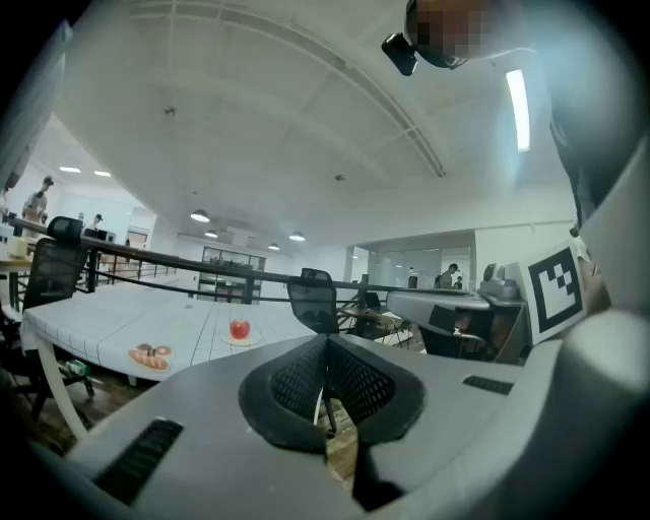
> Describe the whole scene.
A fisheye view shows a large indoor room with a white ceiling, black railings, office chairs and several people in the background. A pale table on the left holds a red apple and what looks like bread or pastries. A person stands close by on the right, near a black-and-white square marker, and a dark gripper is in the foreground.
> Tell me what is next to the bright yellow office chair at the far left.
That chair is black, not yellow; a table is next to it.
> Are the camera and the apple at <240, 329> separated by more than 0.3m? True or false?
true
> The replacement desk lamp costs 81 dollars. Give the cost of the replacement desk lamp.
81 dollars
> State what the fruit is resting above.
It is on a pale table with thin dark lines across its top.
